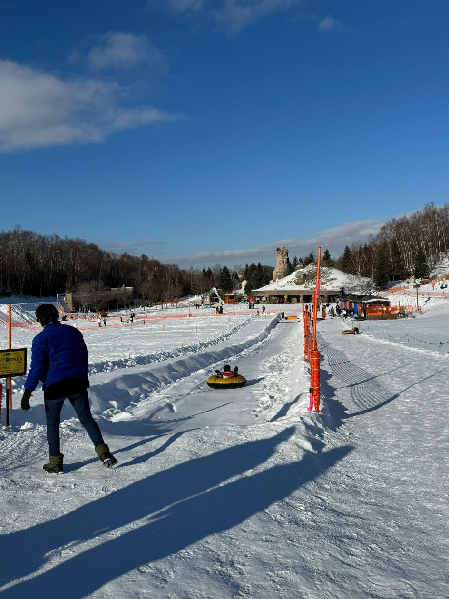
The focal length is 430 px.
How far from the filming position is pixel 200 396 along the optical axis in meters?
11.7

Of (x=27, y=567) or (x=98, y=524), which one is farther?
(x=98, y=524)

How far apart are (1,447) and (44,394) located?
200cm

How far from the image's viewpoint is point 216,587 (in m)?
2.90

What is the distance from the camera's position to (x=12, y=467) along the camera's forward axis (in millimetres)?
5270

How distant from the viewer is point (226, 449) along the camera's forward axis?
19.4ft

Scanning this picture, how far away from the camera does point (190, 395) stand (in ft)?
39.2

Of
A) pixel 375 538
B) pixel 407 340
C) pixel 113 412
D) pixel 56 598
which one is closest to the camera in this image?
pixel 56 598

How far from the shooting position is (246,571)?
3090 mm

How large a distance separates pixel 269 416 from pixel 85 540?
5925 mm

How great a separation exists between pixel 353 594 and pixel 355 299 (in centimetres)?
4978

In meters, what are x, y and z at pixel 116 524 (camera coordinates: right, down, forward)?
(-0.94, 1.96, 3.77)

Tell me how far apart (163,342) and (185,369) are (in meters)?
12.9

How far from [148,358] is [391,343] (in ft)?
46.0

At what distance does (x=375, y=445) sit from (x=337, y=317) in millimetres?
51094

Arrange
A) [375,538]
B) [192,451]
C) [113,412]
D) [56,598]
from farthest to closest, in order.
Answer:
[113,412]
[192,451]
[375,538]
[56,598]

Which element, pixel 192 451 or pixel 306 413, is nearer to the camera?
pixel 192 451

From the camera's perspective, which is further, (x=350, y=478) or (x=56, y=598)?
(x=350, y=478)

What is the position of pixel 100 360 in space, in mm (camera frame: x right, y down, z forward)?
(-5654, 2810, 19692)

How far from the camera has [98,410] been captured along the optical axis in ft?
31.7

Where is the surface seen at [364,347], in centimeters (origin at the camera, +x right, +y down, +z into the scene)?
(757, 264, 2357)

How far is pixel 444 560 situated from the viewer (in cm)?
332

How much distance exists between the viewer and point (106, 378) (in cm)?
1241
